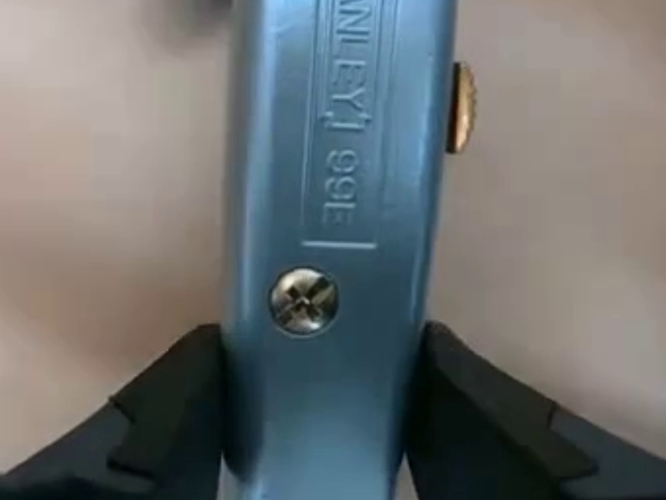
Give the 3D distance separating the screw seen at 304,297 and the grey Stanley utility knife seen at 335,114. Answer in a sentence. Measured in 3D, the distance from the screw seen at 304,297 to the grey Stanley utility knife seen at 335,114 is 0.024 metres.
Does the screw seen at 304,297 lie farther from the camera than the spot at pixel 14,110? Reply YES or NO. NO
Give the depth of the grey Stanley utility knife seen at 335,114 relative to the camera. Answer in a sentence. The scene depth at the grey Stanley utility knife seen at 335,114 is 0.079 metres.
